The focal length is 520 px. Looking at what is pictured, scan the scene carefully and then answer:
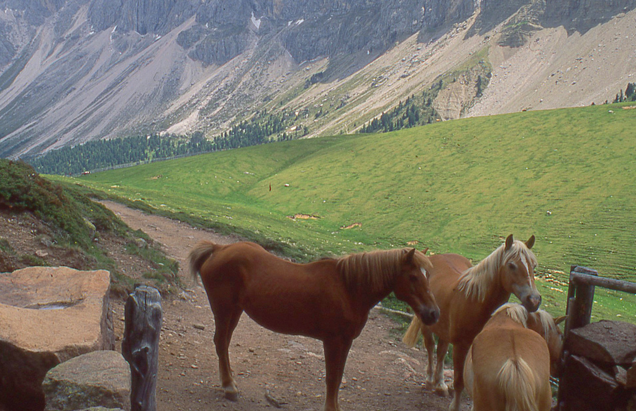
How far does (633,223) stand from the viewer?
45.7 metres

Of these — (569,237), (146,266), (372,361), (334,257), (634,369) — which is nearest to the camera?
(634,369)

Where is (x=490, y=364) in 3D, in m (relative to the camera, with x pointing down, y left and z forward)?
(2.13, -2.29, 7.21)

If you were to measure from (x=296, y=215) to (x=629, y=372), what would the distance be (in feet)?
168

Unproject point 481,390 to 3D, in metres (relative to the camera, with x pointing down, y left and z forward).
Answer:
(2.47, -2.17, 7.18)

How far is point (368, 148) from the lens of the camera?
78942mm

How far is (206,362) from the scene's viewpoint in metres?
11.9

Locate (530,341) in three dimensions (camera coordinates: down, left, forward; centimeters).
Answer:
(192, -299, 765)

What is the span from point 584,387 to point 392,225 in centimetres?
4366

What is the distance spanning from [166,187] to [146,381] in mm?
67506

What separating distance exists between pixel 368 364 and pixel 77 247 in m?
9.16

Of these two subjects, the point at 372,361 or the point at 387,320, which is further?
the point at 387,320

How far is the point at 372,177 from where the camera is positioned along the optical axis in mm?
66871

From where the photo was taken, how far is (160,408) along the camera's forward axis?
365 inches

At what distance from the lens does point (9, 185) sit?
15.8 m

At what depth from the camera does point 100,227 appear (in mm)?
19523

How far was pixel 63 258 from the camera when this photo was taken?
14.3m

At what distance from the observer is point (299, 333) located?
32.0ft

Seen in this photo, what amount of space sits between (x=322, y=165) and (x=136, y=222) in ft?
161

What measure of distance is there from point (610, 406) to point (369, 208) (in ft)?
163

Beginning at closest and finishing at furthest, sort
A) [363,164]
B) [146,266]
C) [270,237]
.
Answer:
[146,266]
[270,237]
[363,164]

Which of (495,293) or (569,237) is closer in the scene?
(495,293)
